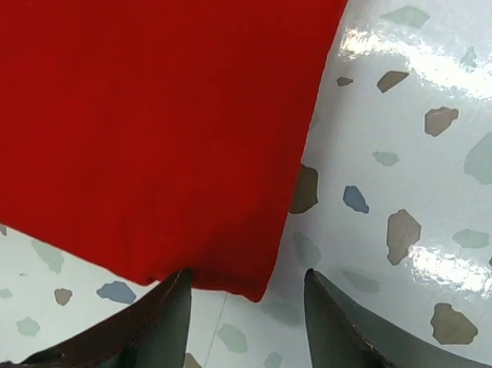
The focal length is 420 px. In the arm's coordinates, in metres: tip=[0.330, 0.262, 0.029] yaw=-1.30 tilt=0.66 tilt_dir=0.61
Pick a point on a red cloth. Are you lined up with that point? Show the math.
Red cloth: at (118, 116)
Where the gripper would land if lowered vertically: (254, 269)
Offset right in the image ~ -0.050 m
Offset up in the image ~ 0.058 m
Image right, in the arm's axes = (cos(yaw), sin(yaw)) = (cos(-1.30), sin(-1.30)) = (0.267, -0.964)
Image up, in the arm's axes = (-sin(yaw), cos(yaw)) = (0.964, 0.267)
Move = offset right * image right + offset up * image up = -0.050 * (0.267, -0.964) + 0.058 * (0.964, 0.267) = (0.043, 0.064) m
Target = tip + move = (0.330, 0.262) + (0.043, 0.064) = (0.373, 0.326) m
Length of the move = sqrt(0.043**2 + 0.064**2) = 0.077 m
Lined up (within 0.02 m)? 0.077 >= 0.02, so no
